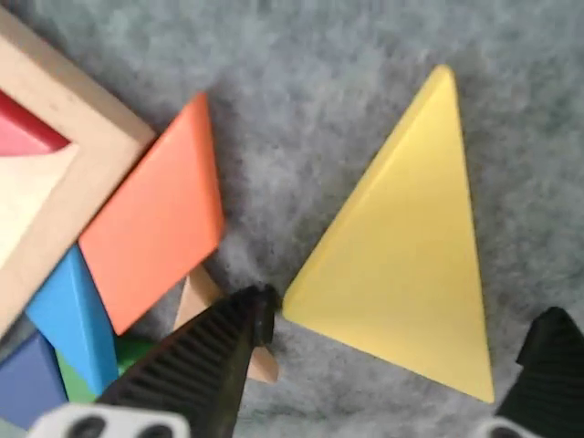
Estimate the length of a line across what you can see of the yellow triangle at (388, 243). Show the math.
Real size ≈ 3.7 cm
Endpoints: (312, 252), (474, 233)
Size in pixels = √((474 − 312)² + (252 − 233)²) = 163 px
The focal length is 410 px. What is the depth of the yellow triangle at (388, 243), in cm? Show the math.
Depth = focal length × real size ÷ size in pixels = 410 × 3.7 ÷ 163 = 9.3 cm
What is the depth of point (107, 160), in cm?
8.7
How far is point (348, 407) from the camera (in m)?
0.137
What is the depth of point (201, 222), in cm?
9.2
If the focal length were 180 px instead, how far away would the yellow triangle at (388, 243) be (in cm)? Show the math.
Depth = focal length × real size ÷ size in pixels = 180 × 3.7 ÷ 163 = 4.1 cm
